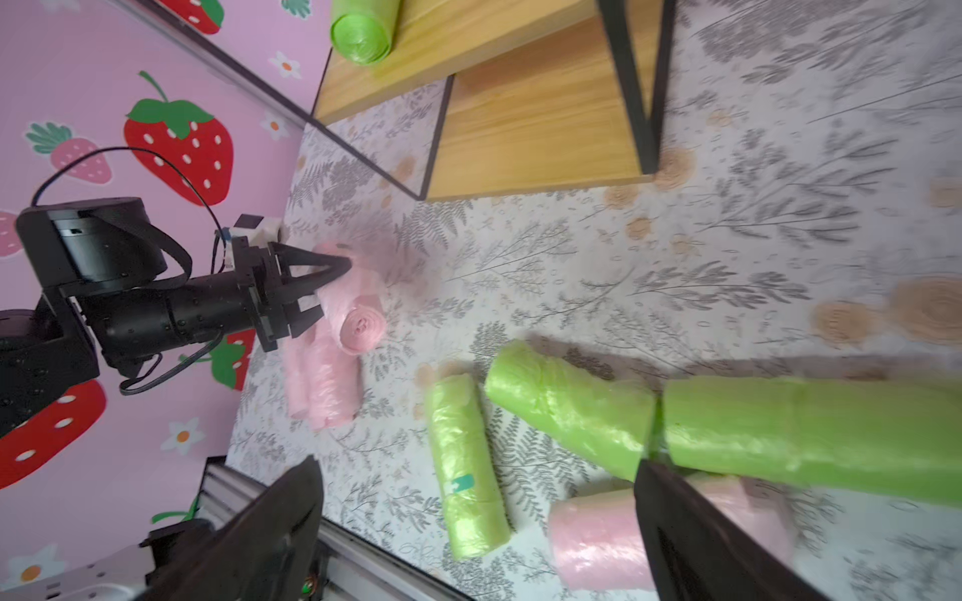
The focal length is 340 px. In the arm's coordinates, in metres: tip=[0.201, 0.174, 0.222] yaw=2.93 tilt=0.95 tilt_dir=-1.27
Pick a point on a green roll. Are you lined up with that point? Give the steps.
Green roll: at (596, 414)
Going straight down, the gripper lands at: (618, 448)
Error right in the picture ≈ -0.012 m
Error up in the picture ≈ 0.020 m
Picture right, in the arm's axes = (cos(yaw), sin(yaw)) = (cos(2.93), sin(2.93)) = (-0.978, 0.210)
Picture up, in the arm's axes = (-sin(yaw), cos(yaw)) = (-0.210, -0.978)
Move = error right × picture right + error up × picture up = -0.012 × (-0.978, 0.210) + 0.020 × (-0.210, -0.978) = (0.008, -0.022) m
Goal = tip + move = (0.201, 0.174) + (0.008, -0.022) = (0.209, 0.152) m
Length of the move = √(0.008² + (-0.022)²) = 0.023 m
Lined up (within 0.02 m)? 0.023 ≥ 0.02, so no
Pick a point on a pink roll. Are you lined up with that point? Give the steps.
Pink roll: at (348, 297)
Going straight down, the gripper lands at: (618, 448)
Error right in the picture ≈ -0.224 m
Error up in the picture ≈ 0.122 m
Picture right, in the arm's axes = (cos(yaw), sin(yaw)) = (cos(2.93), sin(2.93)) = (-0.978, 0.210)
Picture up, in the arm's axes = (-sin(yaw), cos(yaw)) = (-0.210, -0.978)
Move = error right × picture right + error up × picture up = -0.224 × (-0.978, 0.210) + 0.122 × (-0.210, -0.978) = (0.193, -0.166) m
Goal = tip + move = (0.201, 0.174) + (0.193, -0.166) = (0.394, 0.008) m
Length of the move = √(0.193² + (-0.166)²) = 0.255 m
Lined up (within 0.02 m)? 0.255 ≥ 0.02, so no
